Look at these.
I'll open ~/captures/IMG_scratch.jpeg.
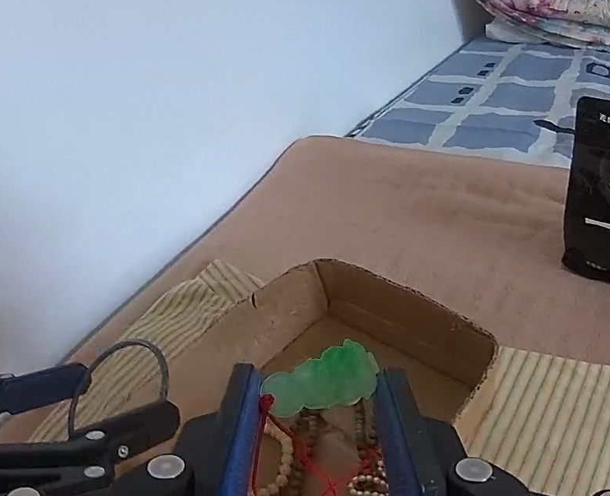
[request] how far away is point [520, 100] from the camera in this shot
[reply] 71.0 cm
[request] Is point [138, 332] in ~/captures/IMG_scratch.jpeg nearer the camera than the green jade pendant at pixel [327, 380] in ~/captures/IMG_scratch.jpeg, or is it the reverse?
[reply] the green jade pendant at pixel [327, 380] in ~/captures/IMG_scratch.jpeg
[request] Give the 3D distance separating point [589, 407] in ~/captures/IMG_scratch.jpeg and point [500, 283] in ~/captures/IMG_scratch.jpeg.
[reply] 14.4 cm
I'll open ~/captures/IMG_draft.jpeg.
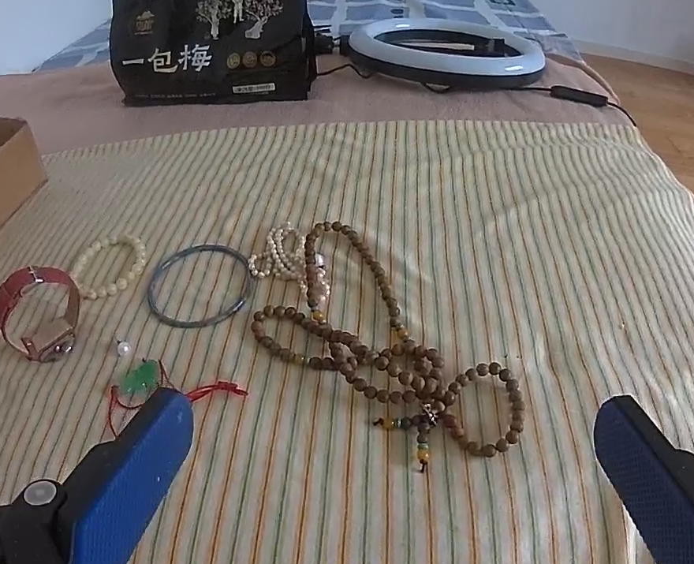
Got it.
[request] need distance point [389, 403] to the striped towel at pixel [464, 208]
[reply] 16.8 cm
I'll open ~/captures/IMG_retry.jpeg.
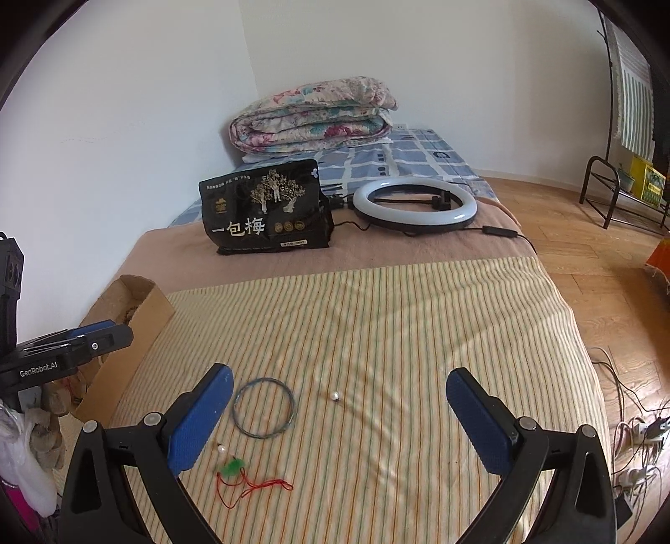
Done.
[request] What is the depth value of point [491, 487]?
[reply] 14.5 cm
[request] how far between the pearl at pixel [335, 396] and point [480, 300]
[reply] 21.2 cm
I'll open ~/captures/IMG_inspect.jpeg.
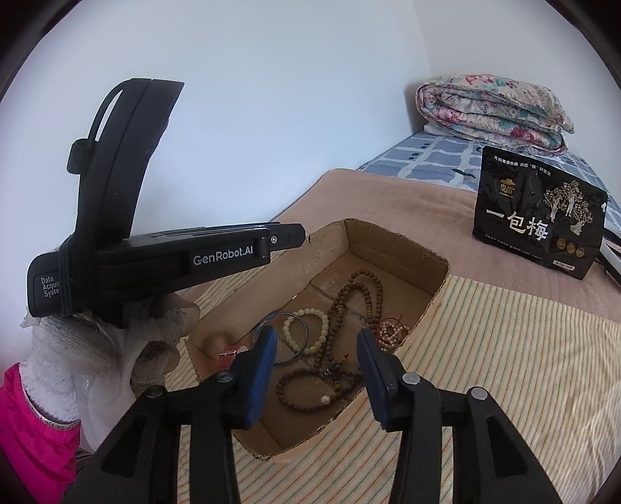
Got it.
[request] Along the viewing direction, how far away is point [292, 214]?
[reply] 50.0 cm
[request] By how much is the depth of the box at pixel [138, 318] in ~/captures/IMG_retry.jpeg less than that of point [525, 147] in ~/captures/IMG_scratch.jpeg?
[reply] 27.7 cm
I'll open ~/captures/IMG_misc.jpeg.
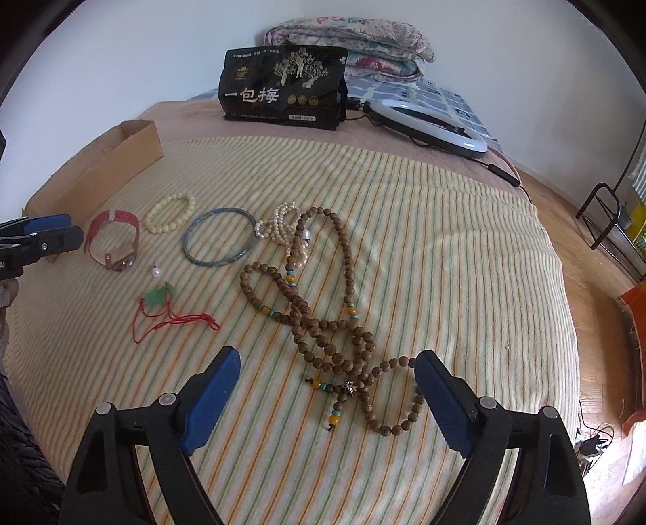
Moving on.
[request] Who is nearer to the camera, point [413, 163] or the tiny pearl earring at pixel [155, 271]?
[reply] the tiny pearl earring at pixel [155, 271]
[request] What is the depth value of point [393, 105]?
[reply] 44.3 cm
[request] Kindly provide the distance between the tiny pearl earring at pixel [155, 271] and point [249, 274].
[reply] 8.6 cm
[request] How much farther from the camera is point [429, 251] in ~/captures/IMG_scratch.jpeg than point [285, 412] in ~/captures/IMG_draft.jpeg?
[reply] 20.1 cm
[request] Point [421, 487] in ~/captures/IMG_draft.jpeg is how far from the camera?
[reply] 21.0 cm
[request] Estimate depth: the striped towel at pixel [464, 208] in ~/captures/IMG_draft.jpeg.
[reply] 34.6 cm
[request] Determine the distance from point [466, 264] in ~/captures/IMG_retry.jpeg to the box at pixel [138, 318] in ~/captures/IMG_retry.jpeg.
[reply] 49.1 cm
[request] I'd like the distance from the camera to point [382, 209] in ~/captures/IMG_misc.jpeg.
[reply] 23.5 cm
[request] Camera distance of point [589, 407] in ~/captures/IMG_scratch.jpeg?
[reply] 27.0 cm
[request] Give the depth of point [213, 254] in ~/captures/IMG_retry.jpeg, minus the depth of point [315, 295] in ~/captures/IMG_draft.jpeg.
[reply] 19.9 cm
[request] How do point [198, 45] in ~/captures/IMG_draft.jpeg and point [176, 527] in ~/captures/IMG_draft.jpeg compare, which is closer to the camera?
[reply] point [176, 527] in ~/captures/IMG_draft.jpeg
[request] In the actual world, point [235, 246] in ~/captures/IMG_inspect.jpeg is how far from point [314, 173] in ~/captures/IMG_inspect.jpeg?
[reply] 53.3 cm
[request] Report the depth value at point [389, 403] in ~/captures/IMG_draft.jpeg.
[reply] 24.4 cm
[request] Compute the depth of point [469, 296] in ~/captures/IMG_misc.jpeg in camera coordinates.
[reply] 18.6 cm
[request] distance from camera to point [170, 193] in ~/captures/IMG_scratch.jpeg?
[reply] 53.0 cm
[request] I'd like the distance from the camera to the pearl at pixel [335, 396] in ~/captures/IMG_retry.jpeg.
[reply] 23.9 cm
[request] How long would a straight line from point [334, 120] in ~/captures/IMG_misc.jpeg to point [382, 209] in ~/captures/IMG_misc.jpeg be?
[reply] 22.4 cm
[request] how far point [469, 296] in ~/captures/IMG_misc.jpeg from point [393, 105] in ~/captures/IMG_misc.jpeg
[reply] 48.4 cm
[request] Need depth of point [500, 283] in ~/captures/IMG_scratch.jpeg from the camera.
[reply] 38.9 cm
